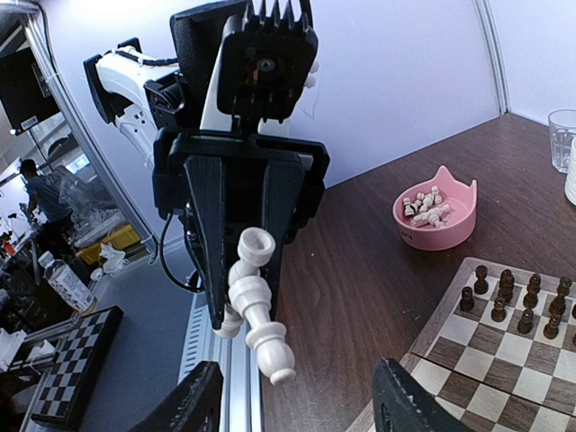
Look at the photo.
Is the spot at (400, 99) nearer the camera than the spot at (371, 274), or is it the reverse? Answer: The spot at (371, 274).
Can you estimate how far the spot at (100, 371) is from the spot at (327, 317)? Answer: Approx. 42.9 cm.
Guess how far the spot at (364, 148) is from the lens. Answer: Approx. 69.8 cm.
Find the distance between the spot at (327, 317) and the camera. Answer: Approx. 37.9 cm.
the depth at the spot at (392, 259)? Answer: Approx. 41.5 cm.
